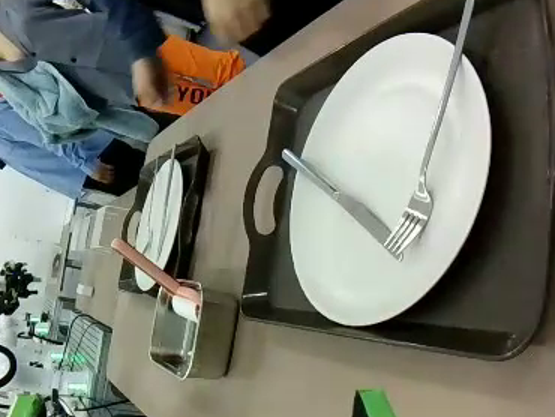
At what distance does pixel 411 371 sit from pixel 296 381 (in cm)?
16.3

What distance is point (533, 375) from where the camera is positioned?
0.306m

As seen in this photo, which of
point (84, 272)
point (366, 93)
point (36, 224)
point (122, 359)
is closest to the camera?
point (366, 93)

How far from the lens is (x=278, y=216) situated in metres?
0.635

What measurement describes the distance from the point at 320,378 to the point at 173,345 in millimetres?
361

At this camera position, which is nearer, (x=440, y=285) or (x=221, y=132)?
(x=440, y=285)

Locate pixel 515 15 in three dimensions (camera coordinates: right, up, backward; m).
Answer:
(0.188, 0.152, -0.381)

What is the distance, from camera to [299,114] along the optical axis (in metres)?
0.647

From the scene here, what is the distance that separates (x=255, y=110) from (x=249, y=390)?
400 mm

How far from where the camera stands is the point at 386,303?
0.413 metres

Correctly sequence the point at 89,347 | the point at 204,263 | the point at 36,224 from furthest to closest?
1. the point at 36,224
2. the point at 89,347
3. the point at 204,263

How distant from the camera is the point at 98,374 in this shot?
6.804ft

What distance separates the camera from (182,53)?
77.99 inches

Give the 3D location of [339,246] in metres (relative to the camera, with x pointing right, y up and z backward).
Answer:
(0.058, -0.035, -0.501)

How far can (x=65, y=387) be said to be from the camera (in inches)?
79.62

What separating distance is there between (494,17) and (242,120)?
0.483 m

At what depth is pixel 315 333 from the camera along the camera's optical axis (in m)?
0.526

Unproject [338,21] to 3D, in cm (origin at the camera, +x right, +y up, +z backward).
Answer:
(7.7, 22.6, -63.3)

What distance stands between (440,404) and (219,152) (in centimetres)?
60.2

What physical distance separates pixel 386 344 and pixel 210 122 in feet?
2.109

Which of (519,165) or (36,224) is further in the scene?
(36,224)

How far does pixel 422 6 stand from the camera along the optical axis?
1.460 ft

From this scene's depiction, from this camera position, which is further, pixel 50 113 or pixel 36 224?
pixel 36 224
